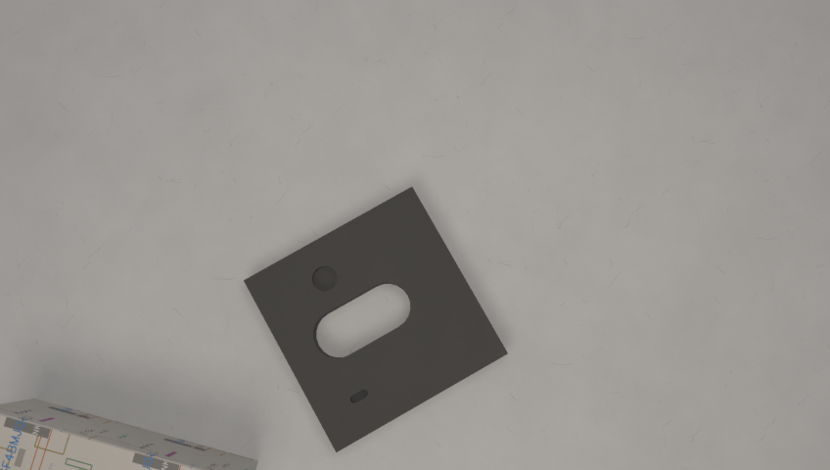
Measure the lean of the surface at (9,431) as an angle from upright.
About 90°.
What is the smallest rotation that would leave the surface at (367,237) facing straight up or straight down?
About 0°.
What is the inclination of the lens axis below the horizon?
About 83°.
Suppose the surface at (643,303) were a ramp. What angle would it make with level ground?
About 0°.
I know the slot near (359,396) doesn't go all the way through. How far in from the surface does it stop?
About 1 cm.
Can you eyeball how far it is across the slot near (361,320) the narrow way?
About 3 cm.
